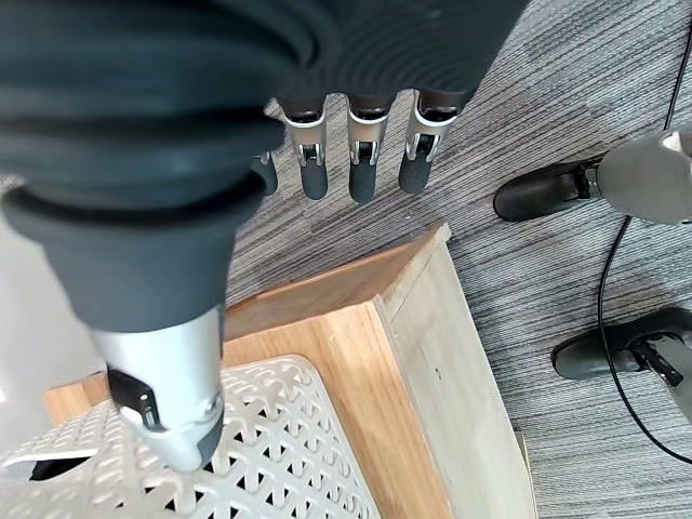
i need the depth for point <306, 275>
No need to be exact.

~67 cm

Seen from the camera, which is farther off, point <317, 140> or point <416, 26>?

point <317, 140>

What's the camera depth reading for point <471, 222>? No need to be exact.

~54 cm

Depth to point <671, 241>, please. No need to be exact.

~45 cm

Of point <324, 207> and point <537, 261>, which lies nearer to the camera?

point <537, 261>

